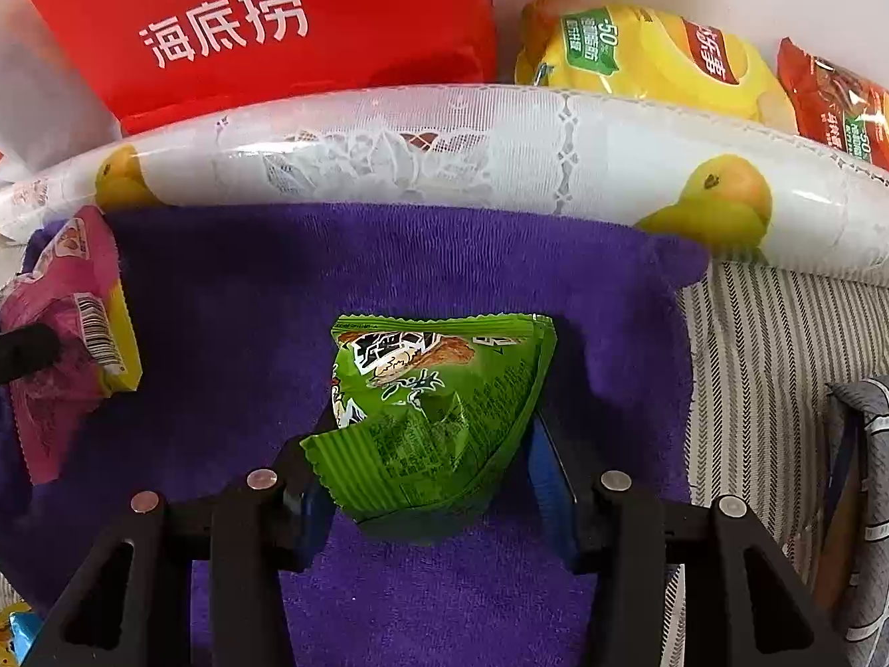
**Question:** 3 centimetres of clearance, enough for the green snack pack?
A: Yes
B: No
**Answer:** B

**Question:** What depth does the camera see the green snack pack at?
A: 8.7 centimetres
B: 16.4 centimetres
**Answer:** A

**Question:** depth from camera for the yellow chip bag @ <628, 50>
A: 31.7 centimetres
B: 15.2 centimetres
C: 138.1 centimetres
D: 66.1 centimetres
**Answer:** B

**Question:** Could you estimate how far the purple towel @ <237, 296> is from the camera?
A: 16.2 centimetres
B: 8.3 centimetres
**Answer:** A

